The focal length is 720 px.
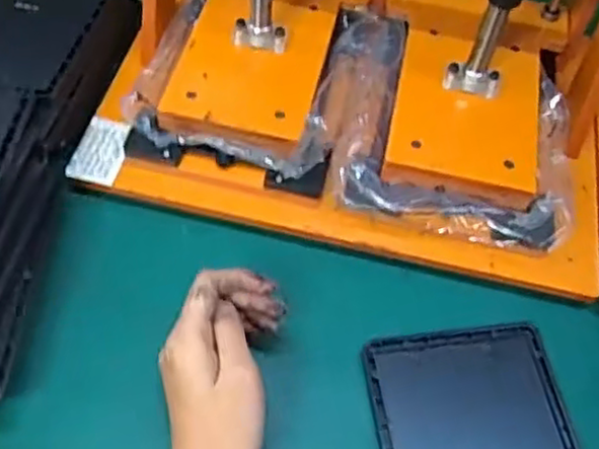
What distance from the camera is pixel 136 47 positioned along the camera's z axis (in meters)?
0.567

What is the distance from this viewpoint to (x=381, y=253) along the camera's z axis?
505 millimetres

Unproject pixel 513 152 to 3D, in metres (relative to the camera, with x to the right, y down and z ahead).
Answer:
(0.147, -0.051, 0.492)

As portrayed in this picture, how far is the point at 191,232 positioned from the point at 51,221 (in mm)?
96

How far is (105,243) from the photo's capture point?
0.513m

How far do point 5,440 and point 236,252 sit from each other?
192mm

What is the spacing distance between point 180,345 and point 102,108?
0.225m

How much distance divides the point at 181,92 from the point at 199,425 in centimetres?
22.5

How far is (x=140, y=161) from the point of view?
1.674ft

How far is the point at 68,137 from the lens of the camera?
20.26 inches

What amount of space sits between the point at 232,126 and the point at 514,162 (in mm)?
194

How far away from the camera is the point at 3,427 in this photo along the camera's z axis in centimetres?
48.4

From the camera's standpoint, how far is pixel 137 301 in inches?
20.28

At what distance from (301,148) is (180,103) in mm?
90

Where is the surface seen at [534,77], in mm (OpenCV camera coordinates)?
(174, -110, 522)

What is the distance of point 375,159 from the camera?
1.656ft

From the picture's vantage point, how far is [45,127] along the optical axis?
0.483 meters

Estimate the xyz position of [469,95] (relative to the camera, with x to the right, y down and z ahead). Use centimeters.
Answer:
(12.5, -9.6, 52.1)
